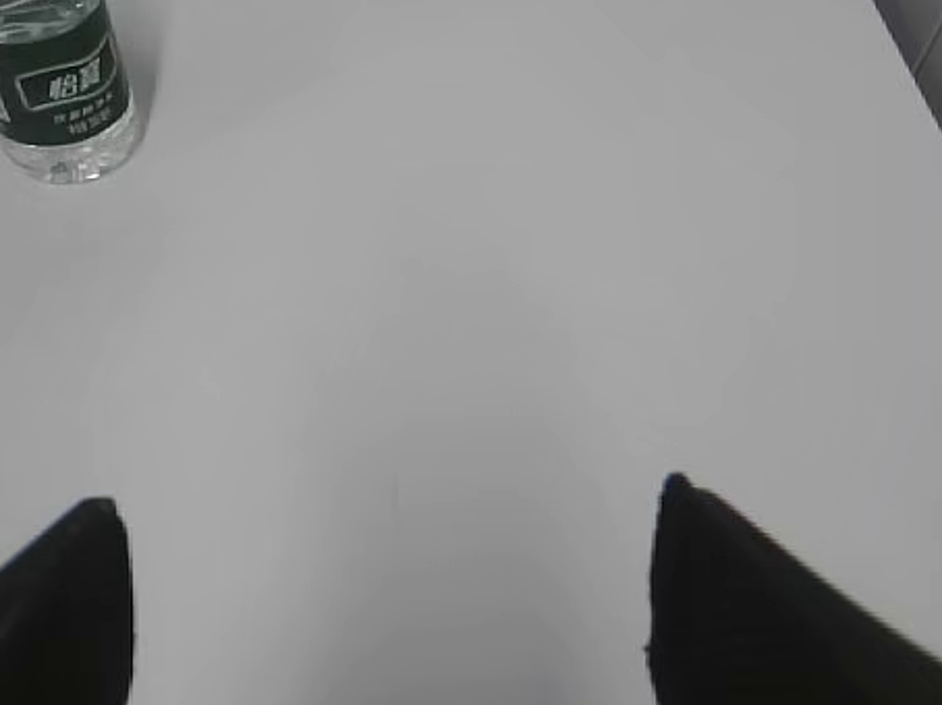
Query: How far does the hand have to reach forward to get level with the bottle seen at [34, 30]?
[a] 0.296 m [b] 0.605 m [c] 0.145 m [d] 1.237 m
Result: a
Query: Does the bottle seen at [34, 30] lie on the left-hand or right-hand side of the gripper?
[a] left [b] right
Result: a
